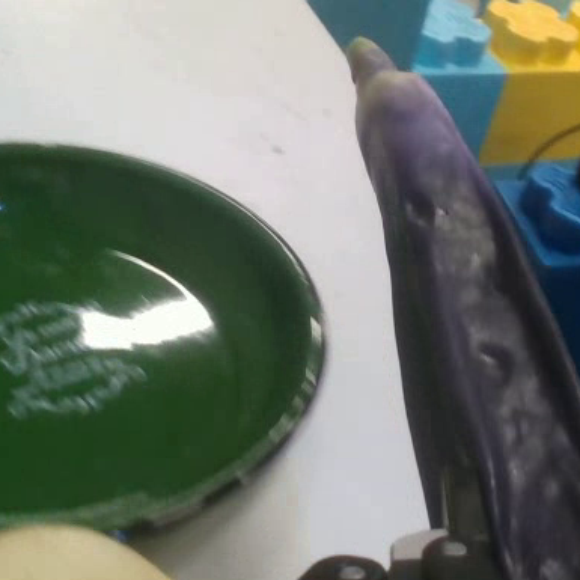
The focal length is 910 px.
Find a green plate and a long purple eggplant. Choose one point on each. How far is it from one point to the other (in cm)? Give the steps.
Green plate: pixel (113, 330), depth ≈ 39.3 cm
Long purple eggplant: pixel (511, 460), depth ≈ 17.9 cm
Gap in the image plane ≈ 14.5 cm
Depth gap = 39.3 - 17.9 = 21.4 cm
Total distance = sqrt(gap in the image plane^2 + depth gap^2) = sqrt(14.5^2 + 21.4^2) = 25.8 cm
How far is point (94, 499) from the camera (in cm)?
33.5
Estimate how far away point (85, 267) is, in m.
0.414
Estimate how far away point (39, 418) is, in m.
0.354
